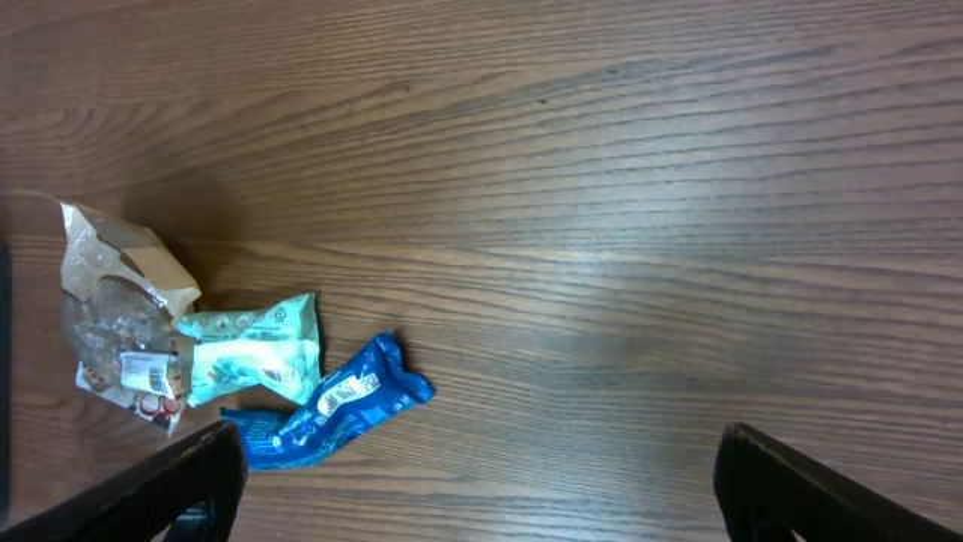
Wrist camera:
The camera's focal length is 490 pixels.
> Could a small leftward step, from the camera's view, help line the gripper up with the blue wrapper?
yes
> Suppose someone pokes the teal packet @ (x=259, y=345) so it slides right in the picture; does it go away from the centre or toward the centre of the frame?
toward the centre
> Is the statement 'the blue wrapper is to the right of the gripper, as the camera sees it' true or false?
false
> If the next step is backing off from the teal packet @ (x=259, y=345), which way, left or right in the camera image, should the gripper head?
right
